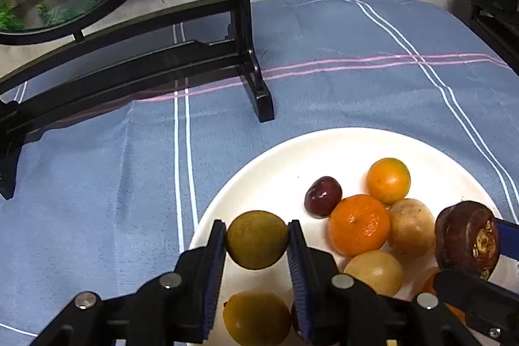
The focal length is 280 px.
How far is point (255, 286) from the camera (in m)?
0.182
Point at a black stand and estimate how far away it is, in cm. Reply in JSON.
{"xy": [117, 64], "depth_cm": 27.5}
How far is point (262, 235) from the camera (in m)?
0.107
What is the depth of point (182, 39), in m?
0.399
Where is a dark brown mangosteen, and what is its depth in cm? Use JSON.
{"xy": [467, 240], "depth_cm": 9.0}
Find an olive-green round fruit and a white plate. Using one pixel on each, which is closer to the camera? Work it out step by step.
Olive-green round fruit: pixel (257, 239), depth ≈ 10.6 cm
White plate: pixel (264, 167), depth ≈ 21.7 cm
Compare the depths: 10.6 < 21.7
Closer to the camera: olive-green round fruit
